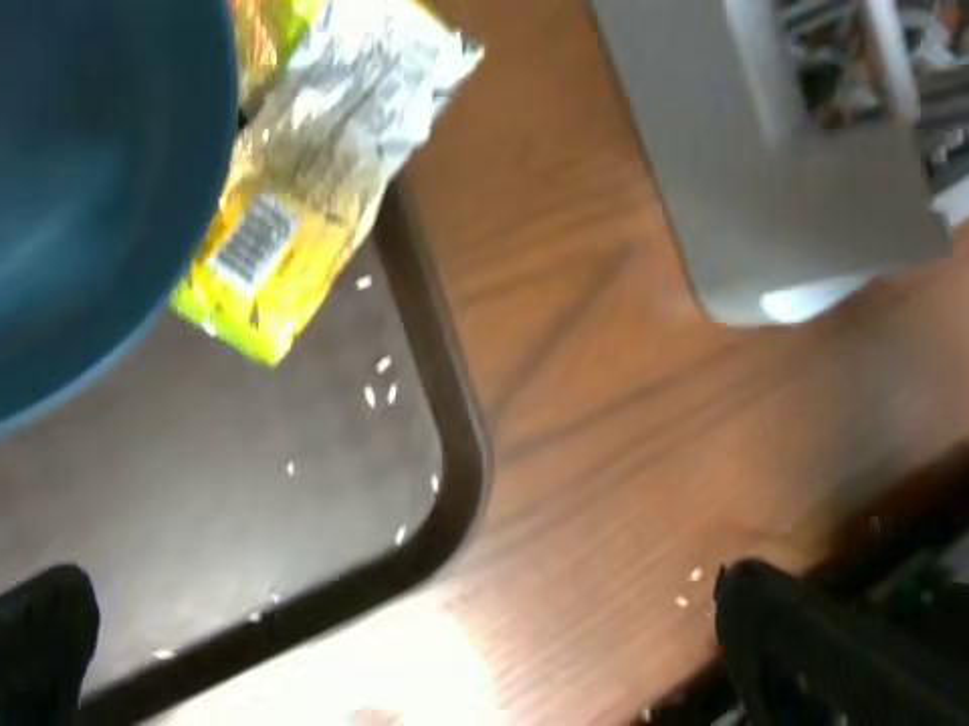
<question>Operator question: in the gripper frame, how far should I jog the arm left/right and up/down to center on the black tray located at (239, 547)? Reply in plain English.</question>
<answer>The gripper should go 2.3 inches left and 3.5 inches down.</answer>
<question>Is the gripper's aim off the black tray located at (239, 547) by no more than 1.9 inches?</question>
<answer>No.</answer>
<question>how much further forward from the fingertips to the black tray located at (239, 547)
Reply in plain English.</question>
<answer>About 4.3 inches along the axis.</answer>
